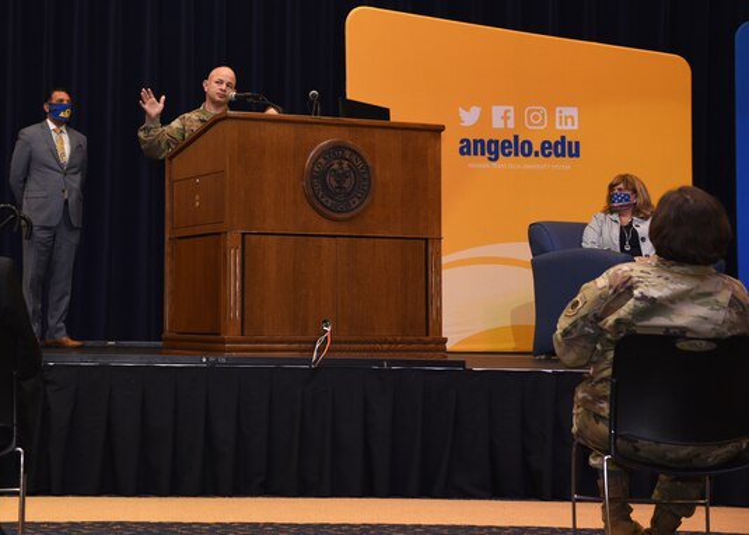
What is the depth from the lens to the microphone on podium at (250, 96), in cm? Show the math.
Opposite edges: (229, 96), (266, 98)
Real size parallel to the image plane: about 14.3 cm
Size in the image = sqrt((266 - 229)^2 + (98 - 96)^2) = 37 px
Focal length: about 1180 px
Depth = focal length * real size / size in the image = 1180 * 14.3 / 37 = 456.1 cm
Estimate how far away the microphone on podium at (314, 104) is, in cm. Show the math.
Opposite edges: (314, 89), (314, 116)
Real size parallel to the image plane: about 10.6 cm
Size in the image = 116 - 89 = 27 px
Depth = focal length * real size / size in the image = 1180 * 10.6 / 27 = 463.3 cm
